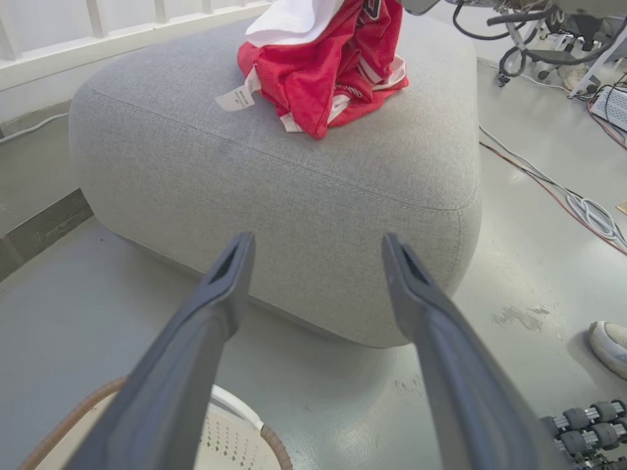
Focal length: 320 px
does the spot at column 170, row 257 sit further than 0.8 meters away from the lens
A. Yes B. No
B
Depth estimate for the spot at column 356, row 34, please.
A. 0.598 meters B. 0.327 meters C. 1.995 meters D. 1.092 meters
B
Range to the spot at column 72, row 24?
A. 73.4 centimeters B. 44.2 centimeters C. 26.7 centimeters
A
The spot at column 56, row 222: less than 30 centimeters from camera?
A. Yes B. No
B
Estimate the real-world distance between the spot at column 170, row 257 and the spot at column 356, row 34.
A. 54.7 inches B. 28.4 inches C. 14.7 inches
C
